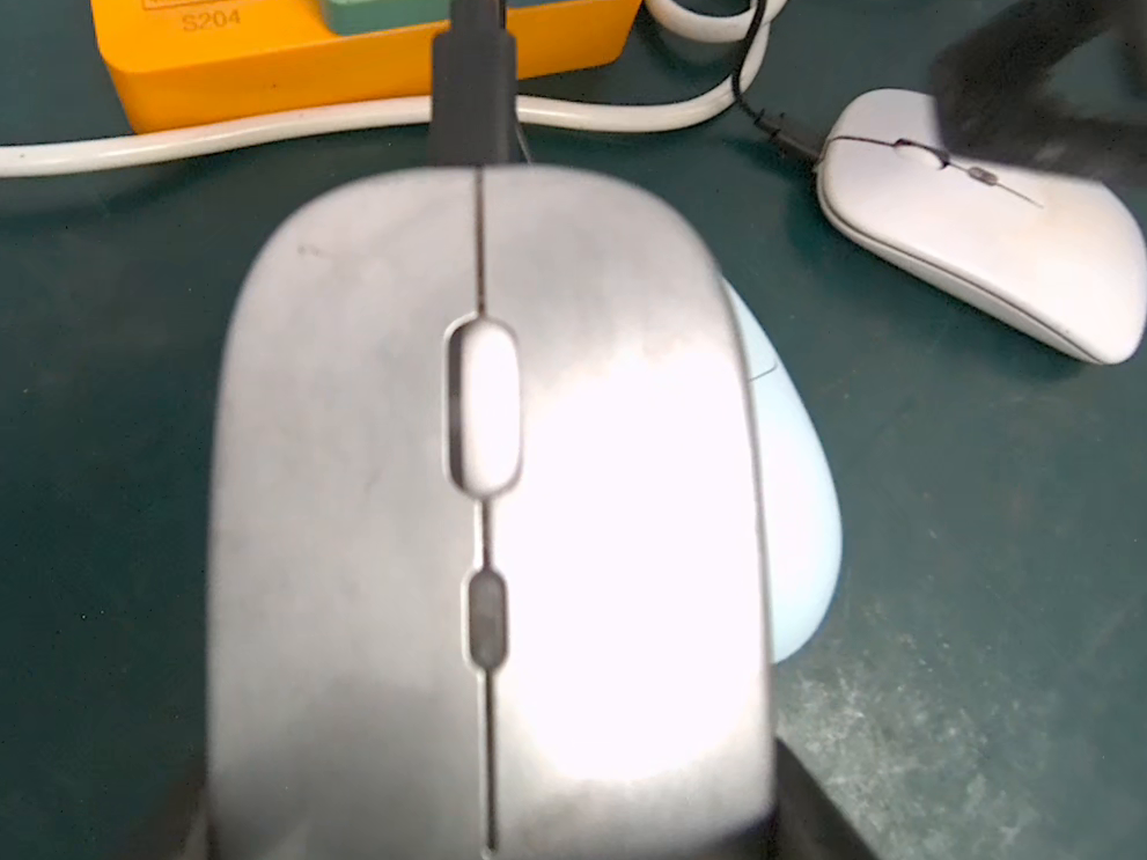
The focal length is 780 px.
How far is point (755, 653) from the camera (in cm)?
7.4
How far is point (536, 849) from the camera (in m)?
0.069
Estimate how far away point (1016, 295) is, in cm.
22.6
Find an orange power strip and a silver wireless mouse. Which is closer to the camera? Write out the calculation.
Orange power strip: at (218, 46), depth ≈ 20.2 cm
Silver wireless mouse: at (489, 639), depth ≈ 7.0 cm
Depths: 7.0 < 20.2
Answer: silver wireless mouse
